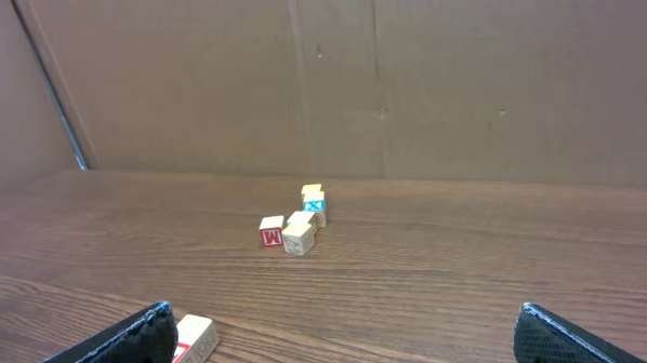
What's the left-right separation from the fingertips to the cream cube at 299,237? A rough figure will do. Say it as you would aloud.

Left: six centimetres

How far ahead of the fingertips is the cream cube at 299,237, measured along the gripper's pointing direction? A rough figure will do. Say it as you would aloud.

Thirty-one centimetres

